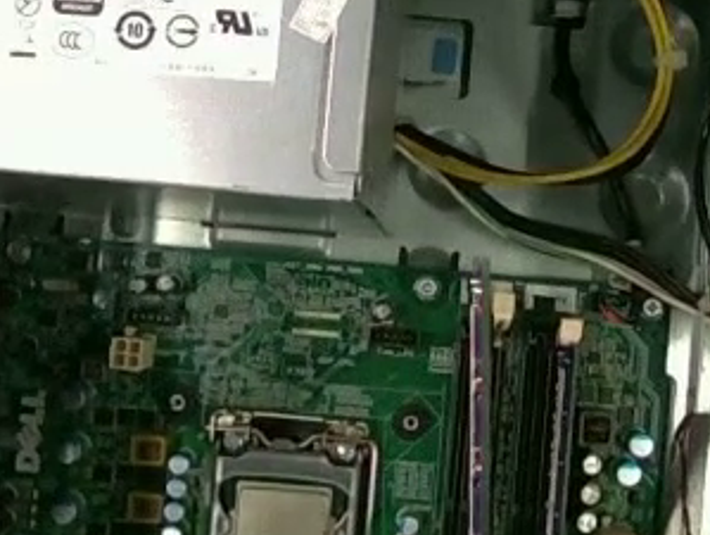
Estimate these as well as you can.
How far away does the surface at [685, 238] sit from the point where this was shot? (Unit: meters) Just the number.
0.305
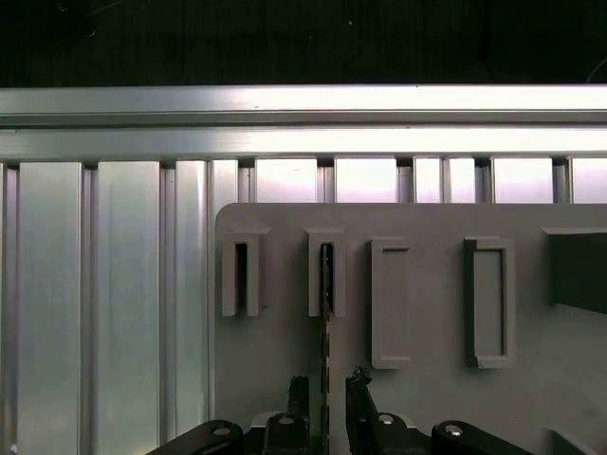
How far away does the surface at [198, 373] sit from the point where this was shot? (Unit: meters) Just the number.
0.184
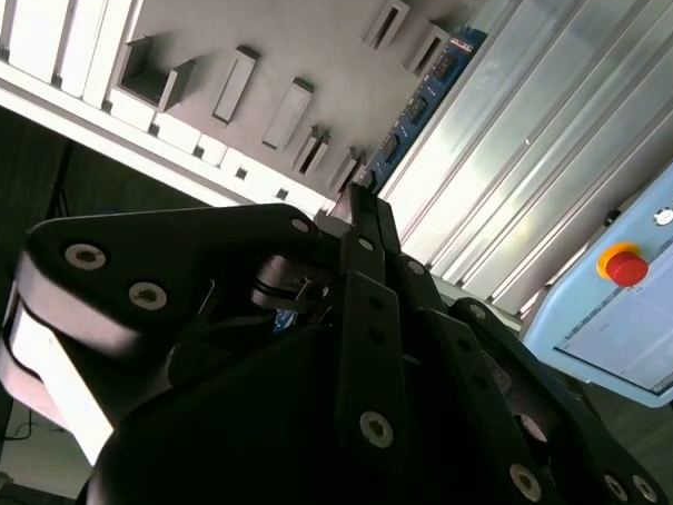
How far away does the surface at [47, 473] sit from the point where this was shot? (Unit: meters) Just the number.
1.779
